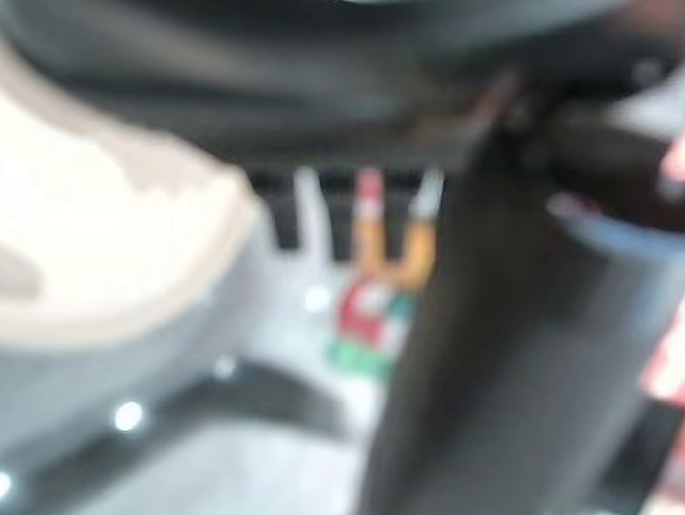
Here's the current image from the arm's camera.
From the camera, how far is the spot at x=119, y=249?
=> 0.213 meters
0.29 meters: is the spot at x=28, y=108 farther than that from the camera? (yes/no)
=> no
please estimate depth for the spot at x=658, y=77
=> 0.048 meters
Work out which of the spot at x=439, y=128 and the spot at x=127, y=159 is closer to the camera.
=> the spot at x=439, y=128
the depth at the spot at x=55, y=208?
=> 0.181 meters
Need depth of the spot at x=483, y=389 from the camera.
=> 0.060 meters
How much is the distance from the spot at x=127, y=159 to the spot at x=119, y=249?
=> 0.041 meters
